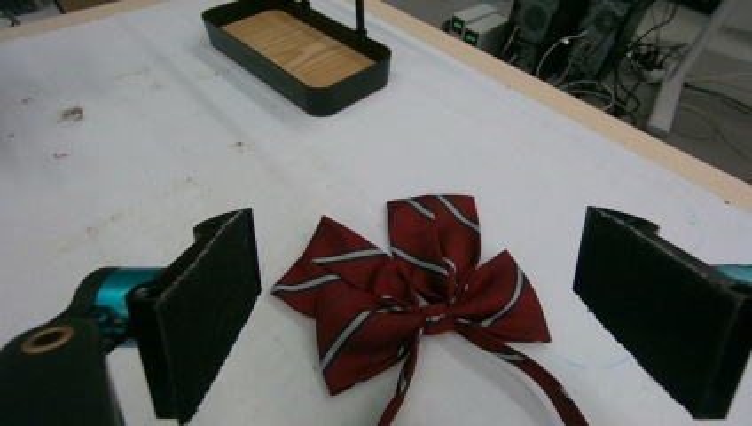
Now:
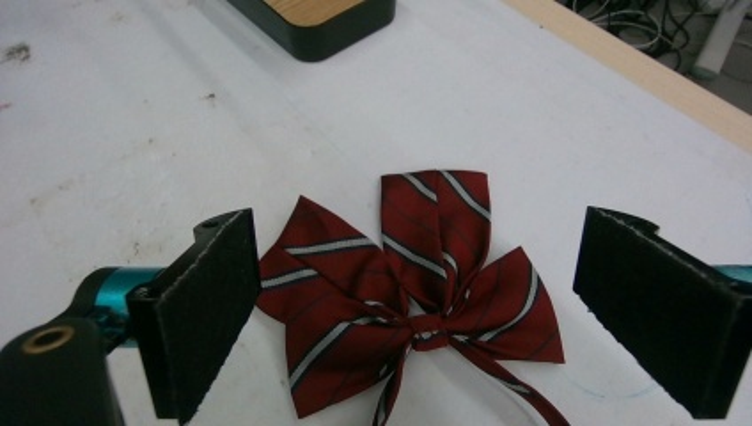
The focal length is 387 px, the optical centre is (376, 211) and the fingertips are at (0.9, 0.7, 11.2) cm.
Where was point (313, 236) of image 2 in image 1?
[333, 248]
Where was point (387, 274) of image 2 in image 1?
[398, 276]
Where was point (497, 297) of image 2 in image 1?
[490, 289]
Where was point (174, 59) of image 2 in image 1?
[206, 116]
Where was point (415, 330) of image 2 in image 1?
[426, 315]
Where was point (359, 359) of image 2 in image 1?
[380, 342]
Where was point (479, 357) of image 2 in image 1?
[480, 336]
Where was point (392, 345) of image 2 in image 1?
[407, 328]
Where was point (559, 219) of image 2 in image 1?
[536, 230]
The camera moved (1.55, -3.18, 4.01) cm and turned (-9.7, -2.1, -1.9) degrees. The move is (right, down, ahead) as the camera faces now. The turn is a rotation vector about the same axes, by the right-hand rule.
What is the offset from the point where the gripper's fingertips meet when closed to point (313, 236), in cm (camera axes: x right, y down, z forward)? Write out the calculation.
Same point in image 1: (333, 248)
Lens distortion: small
Corrected for the turn = (333, 248) rotated by (9.7, 2.1, 1.9) degrees = (347, 181)
Disparity in y = 181 - 236 = -55 px
Pixels from centre = 181 - 211 = -30 px
Depth = (focal length × move down - pixels from centre × move ahead) / disparity = (387 × (-3.18) - (-30) × 4.01) / (-55) = (-1230.66 - (-120.3)) / (-55) = -1110.36 / (-55) = 20.2 cm
Right of the camera = (x - centre x) × depth / focal length = (313 - 376) × 20.2 / 387 = -3.3 cm
Down from the camera = (y - centre y) × depth / focal length = (236 - 211) × 20.2 / 387 = 1.3 cm
From the fingertips = (right, down, depth) - fingertips = (-3.3, 1.3, 20.2) - (0.9, 0.7, 11.2) = (-4.2, 0.6, 9.0) cm
Would closing now pinch that exact spot? no
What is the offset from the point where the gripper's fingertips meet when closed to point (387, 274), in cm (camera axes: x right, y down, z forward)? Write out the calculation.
Same point in image 1: (398, 276)
Lens distortion: small
Corrected for the turn = (398, 276) rotated by (9.7, 2.1, 1.9) degrees = (411, 211)
Disparity in y = 211 - 274 = -63 px
Pixels from centre = 211 - 211 = 0 px
Depth = (focal length × move down - pixels from centre × move ahead) / disparity = (387 × (-3.18) - 0 × 4.01) / (-63) = (-1230.66 - 0) / (-63) = -1230.66 / (-63) = 19.5 cm
Right of the camera = (x - centre x) × depth / focal length = (387 - 376) × 19.5 / 387 = 0.6 cm
Down from the camera = (y - centre y) × depth / focal length = (274 - 211) × 19.5 / 387 = 3.2 cm
From the fingertips = (right, down, depth) - fingertips = (0.6, 3.2, 19.5) - (0.9, 0.7, 11.2) = (-0.3, 2.5, 8.3) cm
Would closing now pinch that exact spot? no
